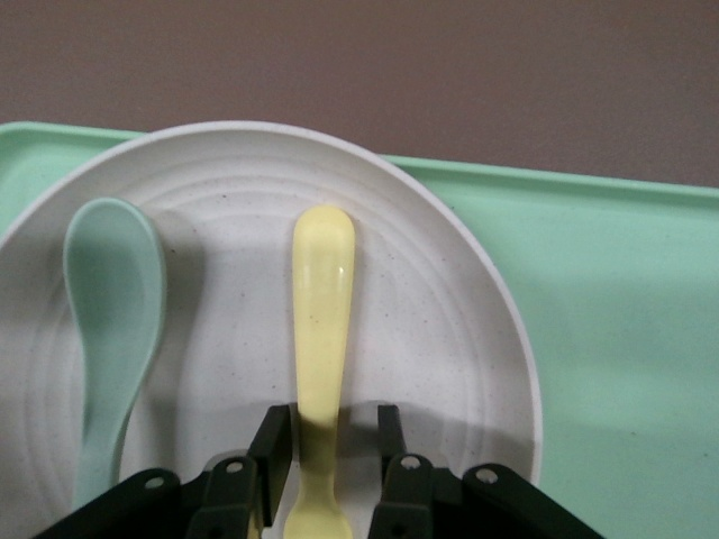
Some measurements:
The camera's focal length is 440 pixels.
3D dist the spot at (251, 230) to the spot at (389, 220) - 5.2 centimetres
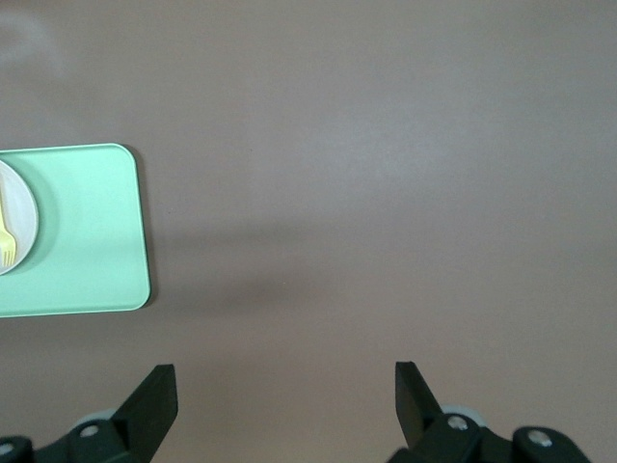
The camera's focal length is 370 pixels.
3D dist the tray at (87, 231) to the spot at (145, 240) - 9.3 centimetres
